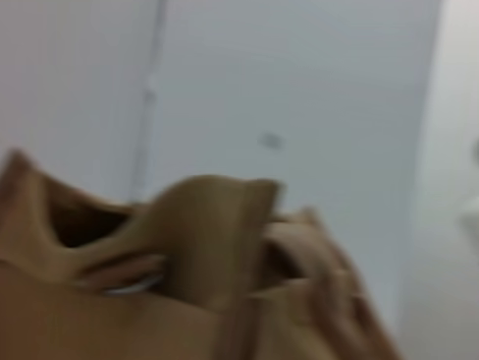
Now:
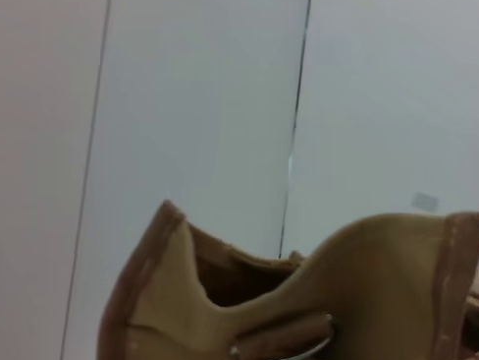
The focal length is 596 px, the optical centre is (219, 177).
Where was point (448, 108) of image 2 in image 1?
[297, 53]
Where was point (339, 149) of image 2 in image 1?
[198, 82]
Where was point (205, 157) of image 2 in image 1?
[64, 82]
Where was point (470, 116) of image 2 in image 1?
[316, 62]
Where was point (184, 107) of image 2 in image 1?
[42, 29]
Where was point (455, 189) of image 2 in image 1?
[297, 128]
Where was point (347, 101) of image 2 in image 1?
[209, 36]
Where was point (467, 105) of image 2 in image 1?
[314, 52]
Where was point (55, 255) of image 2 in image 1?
out of view
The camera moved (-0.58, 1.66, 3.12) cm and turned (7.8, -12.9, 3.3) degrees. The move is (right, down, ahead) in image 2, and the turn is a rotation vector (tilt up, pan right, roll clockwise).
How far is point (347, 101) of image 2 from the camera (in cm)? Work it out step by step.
Same point in image 1: (209, 36)
Lens distortion: small
Corrected for the turn = (209, 36) rotated by (-7.8, 12.9, -3.3) degrees = (338, 115)
Shift in y = 115 - 101 = 14 px
Pixels from centre = 115 - 177 = -62 px
Depth = (focal length × move down - pixels from centre × move ahead) / shift = (596 × 1.66 - (-62) × 3.12) / 14 = (989.36 - (-193.44)) / 14 = 1182.8 / 14 = 84.5 cm
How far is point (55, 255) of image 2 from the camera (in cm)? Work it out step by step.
Same point in image 1: out of view, so can't triangulate
Depth by eye ≈ 53.9 cm
